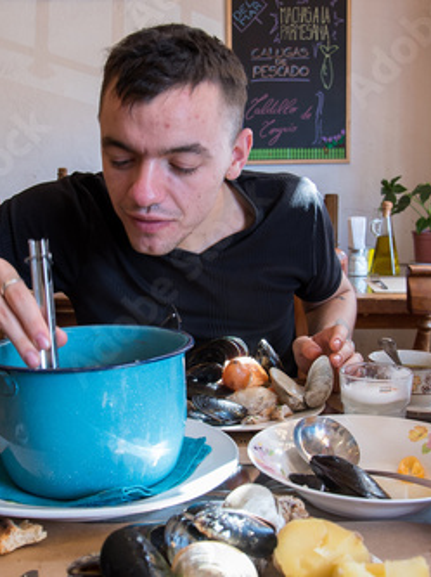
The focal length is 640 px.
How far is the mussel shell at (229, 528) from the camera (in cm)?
51.1
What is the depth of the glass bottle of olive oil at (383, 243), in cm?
271.9
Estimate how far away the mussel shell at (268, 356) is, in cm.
105.5
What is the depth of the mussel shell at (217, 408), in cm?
84.5
